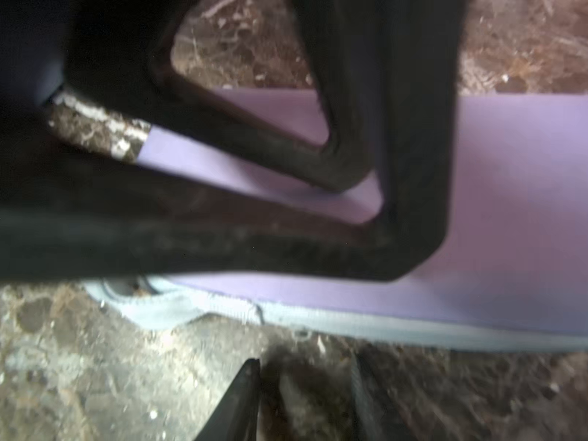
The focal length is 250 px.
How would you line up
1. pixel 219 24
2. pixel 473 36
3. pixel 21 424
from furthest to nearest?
pixel 219 24 → pixel 473 36 → pixel 21 424

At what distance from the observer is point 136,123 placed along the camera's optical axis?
0.149m

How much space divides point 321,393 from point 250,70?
0.533 ft

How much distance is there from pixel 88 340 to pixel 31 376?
0.092 ft

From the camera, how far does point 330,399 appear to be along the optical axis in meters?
0.095

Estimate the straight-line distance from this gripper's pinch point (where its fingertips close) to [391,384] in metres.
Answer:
0.035

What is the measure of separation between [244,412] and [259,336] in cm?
3.7

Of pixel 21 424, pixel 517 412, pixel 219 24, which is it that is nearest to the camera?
pixel 517 412

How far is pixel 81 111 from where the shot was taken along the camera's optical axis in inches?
6.20

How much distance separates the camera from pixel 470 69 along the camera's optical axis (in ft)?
0.440

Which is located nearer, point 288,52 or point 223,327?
point 223,327

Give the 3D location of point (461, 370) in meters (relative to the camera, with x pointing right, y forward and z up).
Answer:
(0.065, 0.092, -0.054)

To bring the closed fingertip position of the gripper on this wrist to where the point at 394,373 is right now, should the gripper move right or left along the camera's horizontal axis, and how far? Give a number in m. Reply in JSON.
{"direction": "right", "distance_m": 0.036}

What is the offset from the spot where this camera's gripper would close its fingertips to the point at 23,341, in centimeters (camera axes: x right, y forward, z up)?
(-13.0, 2.4, 0.0)

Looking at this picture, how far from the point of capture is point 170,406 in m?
0.101

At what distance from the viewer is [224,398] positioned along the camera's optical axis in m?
0.070

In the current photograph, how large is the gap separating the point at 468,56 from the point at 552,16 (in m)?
0.054

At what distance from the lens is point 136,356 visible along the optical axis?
109 mm

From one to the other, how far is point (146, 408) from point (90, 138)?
0.139 meters

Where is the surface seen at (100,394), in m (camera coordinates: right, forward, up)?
(-0.083, 0.106, -0.070)

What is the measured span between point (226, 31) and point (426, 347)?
20.0cm

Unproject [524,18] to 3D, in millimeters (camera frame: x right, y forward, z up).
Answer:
(132, 140, 108)

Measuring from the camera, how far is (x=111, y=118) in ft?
0.502

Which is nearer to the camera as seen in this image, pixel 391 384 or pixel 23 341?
pixel 391 384

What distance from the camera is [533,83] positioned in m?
0.127

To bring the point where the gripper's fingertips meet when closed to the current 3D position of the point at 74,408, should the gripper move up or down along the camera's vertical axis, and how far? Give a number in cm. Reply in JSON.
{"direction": "down", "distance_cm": 2.2}

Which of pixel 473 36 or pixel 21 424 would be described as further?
pixel 473 36
